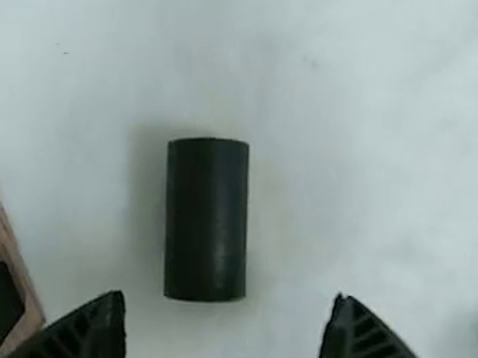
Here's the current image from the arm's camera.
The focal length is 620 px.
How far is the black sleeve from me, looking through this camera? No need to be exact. 5 inches.
